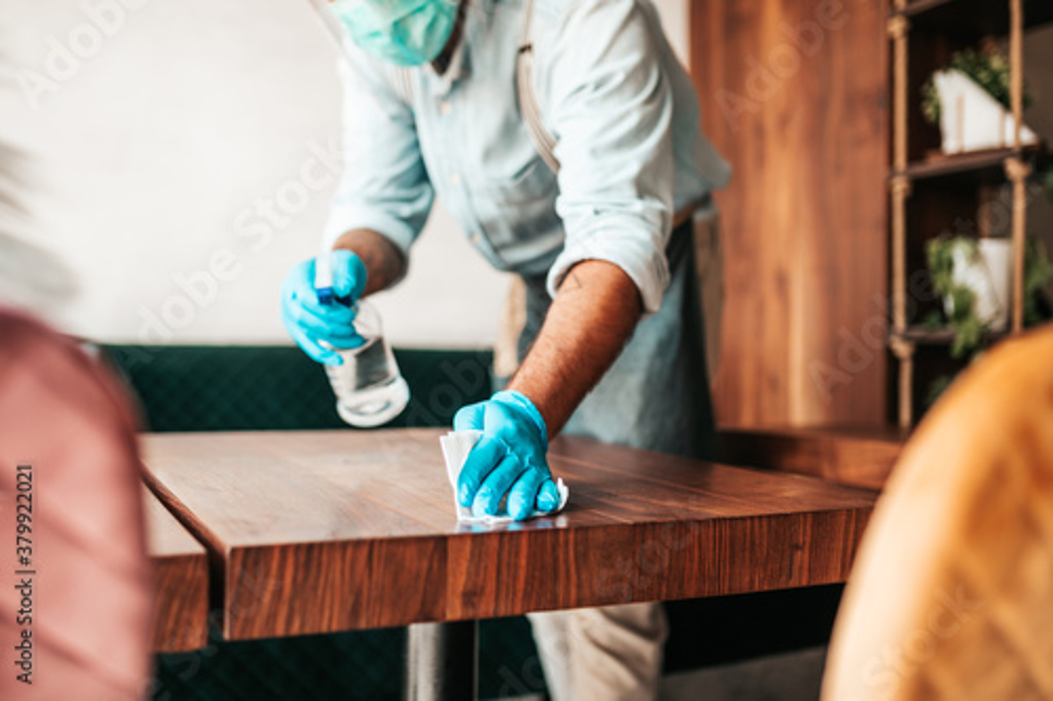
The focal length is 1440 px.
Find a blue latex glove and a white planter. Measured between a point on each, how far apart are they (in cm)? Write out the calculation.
Blue latex glove: at (506, 457), depth ≈ 138.0 cm
White planter: at (974, 116), depth ≈ 287.6 cm
Difference in the image plane ≈ 107.9 cm
Depth difference = 287.6 - 138.0 = 149.6 cm
Total distance = √(difference in the image plane² + depth difference²) = √(107.9² + 149.6²) = 184.5 cm
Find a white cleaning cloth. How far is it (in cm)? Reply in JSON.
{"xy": [453, 472], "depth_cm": 137.7}
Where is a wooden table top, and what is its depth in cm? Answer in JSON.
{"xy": [447, 569], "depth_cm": 120.6}
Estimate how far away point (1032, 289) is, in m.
2.874
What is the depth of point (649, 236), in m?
1.732
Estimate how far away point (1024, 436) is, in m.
0.898
